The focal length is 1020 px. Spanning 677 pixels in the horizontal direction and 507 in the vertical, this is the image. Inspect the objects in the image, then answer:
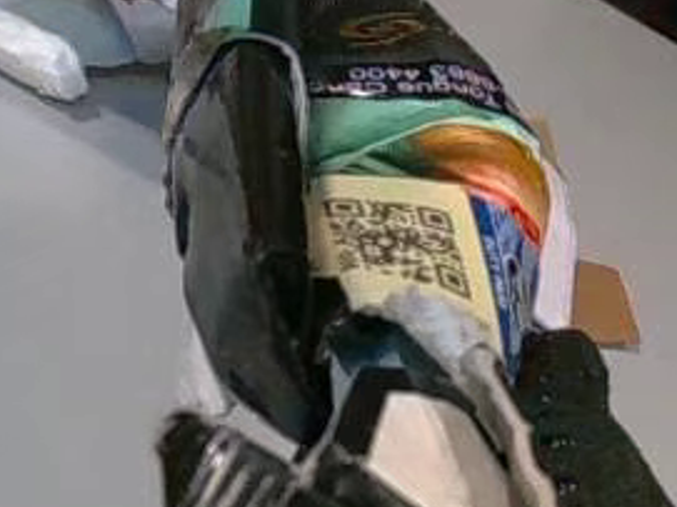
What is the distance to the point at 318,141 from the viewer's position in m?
0.084

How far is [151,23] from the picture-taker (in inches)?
11.26

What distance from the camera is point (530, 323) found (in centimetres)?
8.2

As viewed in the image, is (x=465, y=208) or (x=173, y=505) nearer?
(x=173, y=505)

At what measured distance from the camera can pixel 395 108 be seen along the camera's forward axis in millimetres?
91

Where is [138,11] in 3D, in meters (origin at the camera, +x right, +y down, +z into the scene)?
(-0.055, -0.067, 0.283)

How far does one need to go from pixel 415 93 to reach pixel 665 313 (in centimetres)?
27.8

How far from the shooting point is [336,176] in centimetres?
7.9

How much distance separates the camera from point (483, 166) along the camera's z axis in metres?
0.087

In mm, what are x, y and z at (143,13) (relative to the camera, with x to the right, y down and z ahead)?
(-54, -67, 283)

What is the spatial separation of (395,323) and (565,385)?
0.060 ft

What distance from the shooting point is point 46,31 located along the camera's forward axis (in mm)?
305

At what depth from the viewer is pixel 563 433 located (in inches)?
2.74

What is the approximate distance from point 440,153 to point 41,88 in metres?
0.240

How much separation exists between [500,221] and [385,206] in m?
0.011

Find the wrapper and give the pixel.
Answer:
[331,181]
